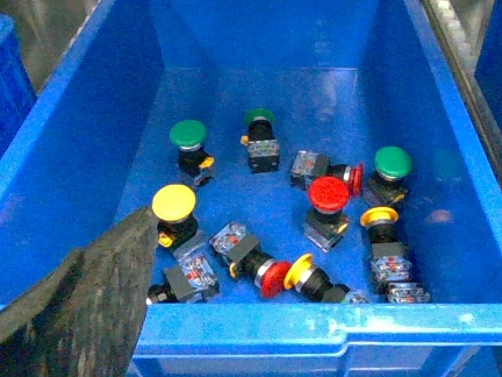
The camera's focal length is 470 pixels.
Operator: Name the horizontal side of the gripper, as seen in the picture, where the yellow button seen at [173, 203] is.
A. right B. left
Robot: B. left
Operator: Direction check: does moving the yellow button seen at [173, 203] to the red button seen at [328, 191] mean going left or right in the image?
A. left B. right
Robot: B. right
